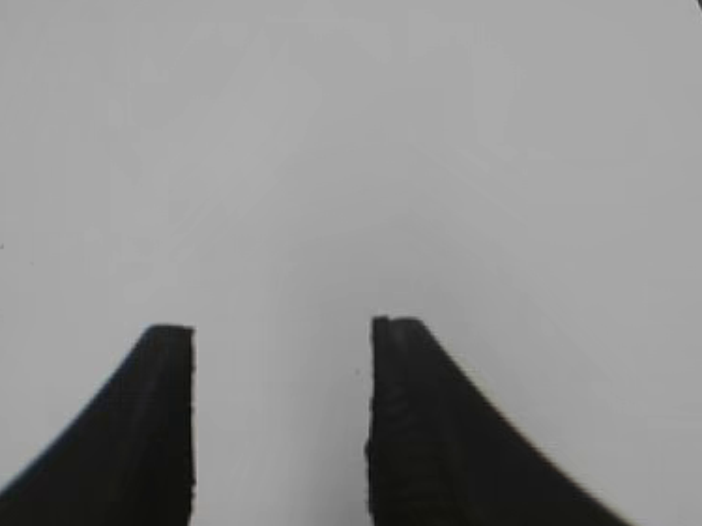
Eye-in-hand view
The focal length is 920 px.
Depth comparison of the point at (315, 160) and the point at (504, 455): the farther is the point at (315, 160).
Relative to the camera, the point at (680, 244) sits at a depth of 43.2cm.
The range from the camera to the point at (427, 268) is 42.0cm.
